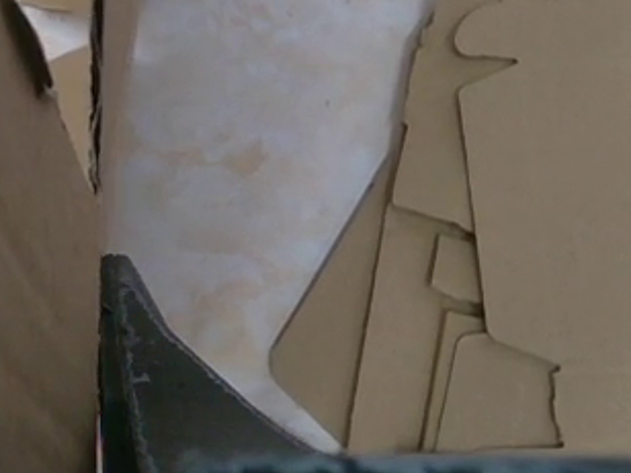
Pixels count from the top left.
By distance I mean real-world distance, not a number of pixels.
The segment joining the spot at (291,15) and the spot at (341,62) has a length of 1.3in.
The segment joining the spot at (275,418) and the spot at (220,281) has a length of 2.4in.
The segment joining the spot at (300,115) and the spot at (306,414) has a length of 5.2in.
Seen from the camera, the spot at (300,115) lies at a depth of 16.3in.
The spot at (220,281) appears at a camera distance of 15.4in.
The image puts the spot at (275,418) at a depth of 15.0in.
